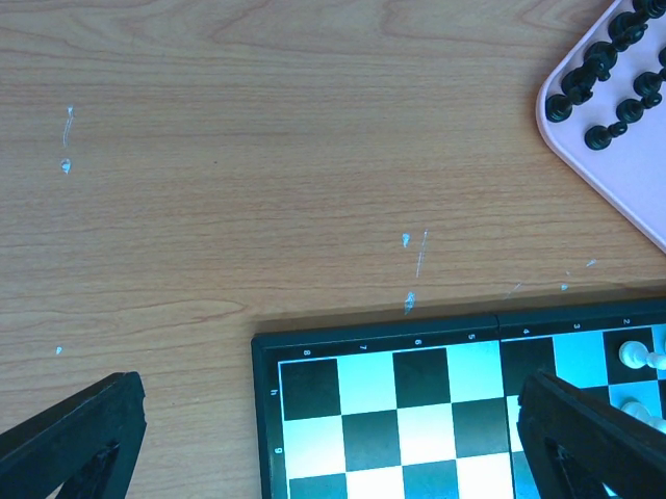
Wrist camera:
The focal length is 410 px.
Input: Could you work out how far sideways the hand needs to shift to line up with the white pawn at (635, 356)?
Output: right by 0.177 m
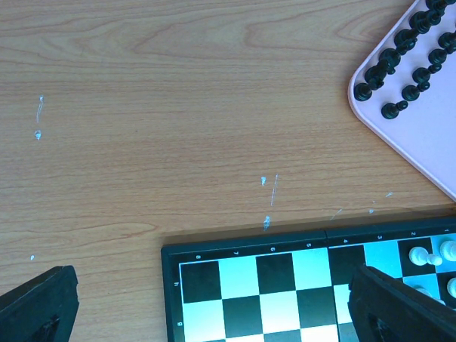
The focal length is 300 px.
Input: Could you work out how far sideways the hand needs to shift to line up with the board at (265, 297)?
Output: right by 0.043 m
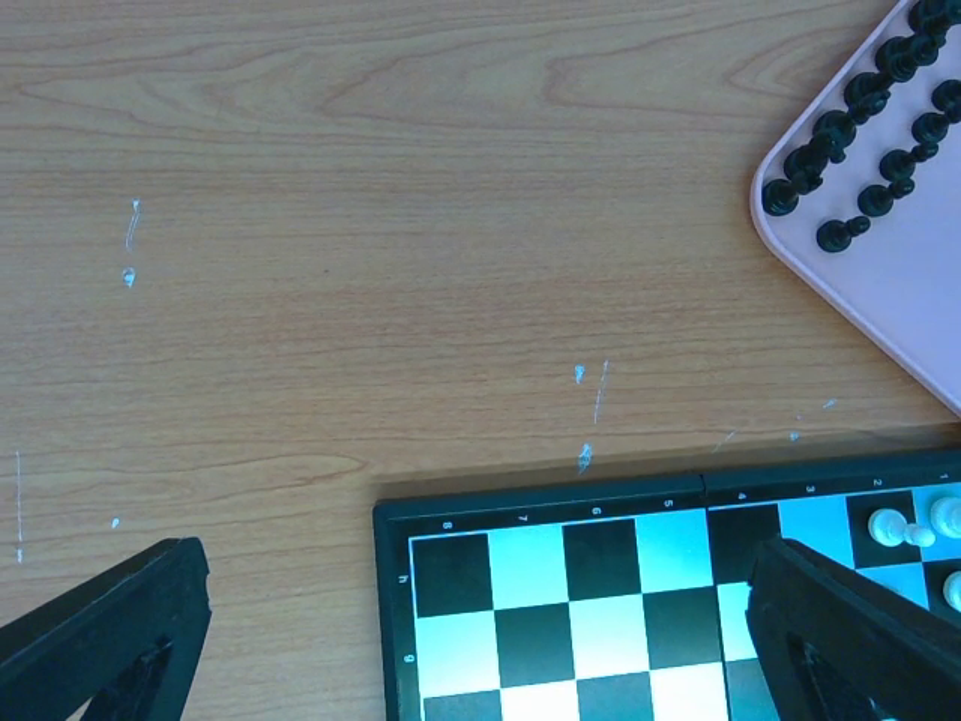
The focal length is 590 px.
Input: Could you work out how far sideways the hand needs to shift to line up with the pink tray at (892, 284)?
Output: right by 0.199 m
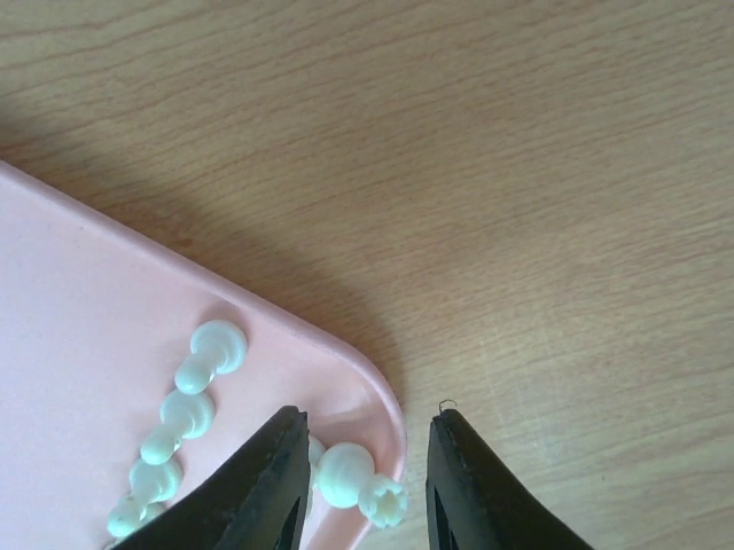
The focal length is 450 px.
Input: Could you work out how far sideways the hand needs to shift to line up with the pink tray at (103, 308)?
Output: left by 0.079 m
